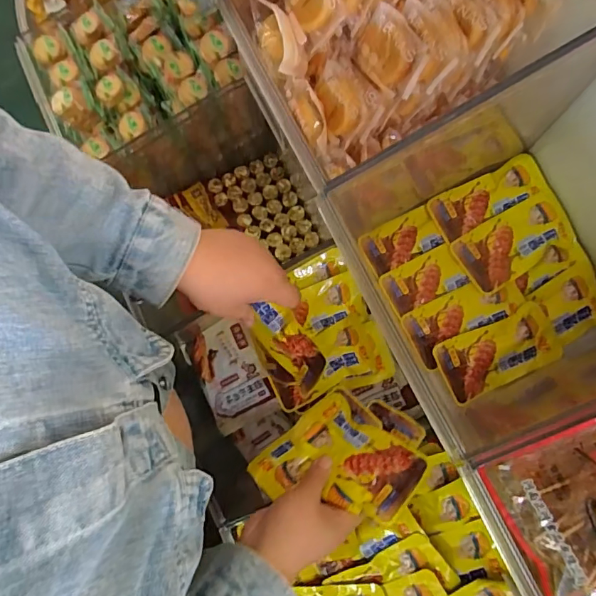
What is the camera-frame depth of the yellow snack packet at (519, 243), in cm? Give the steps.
Edge pixels: (465, 270), (564, 211)
Real size across the line of sight: about 13.3 cm
Size in pixels = sqrt((564 - 465)^2 + (270 - 211)^2) = 115 px
Focal length: about 470 px
Depth = focal length * real size / size in pixels = 470 * 13.3 / 115 = 54.4 cm
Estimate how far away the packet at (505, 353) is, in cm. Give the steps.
Edge pixels: (443, 377), (551, 326)
Real size across the line of sight: about 13.5 cm
Size in pixels = sqrt((551 - 443)^2 + (377 - 326)^2) = 119 px
Depth = focal length * real size / size in pixels = 470 * 13.5 / 119 = 53.3 cm
